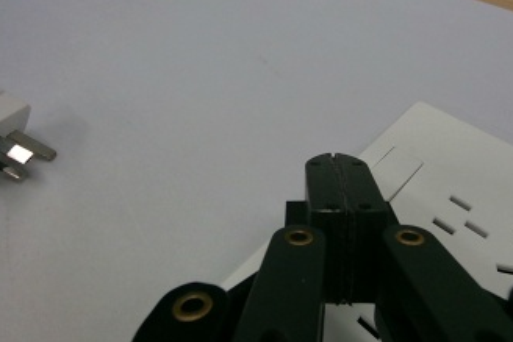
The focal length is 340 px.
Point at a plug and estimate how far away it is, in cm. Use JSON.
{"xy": [5, 149], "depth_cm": 15.3}
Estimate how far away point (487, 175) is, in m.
0.13
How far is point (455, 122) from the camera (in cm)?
15.2
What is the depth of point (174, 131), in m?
0.18
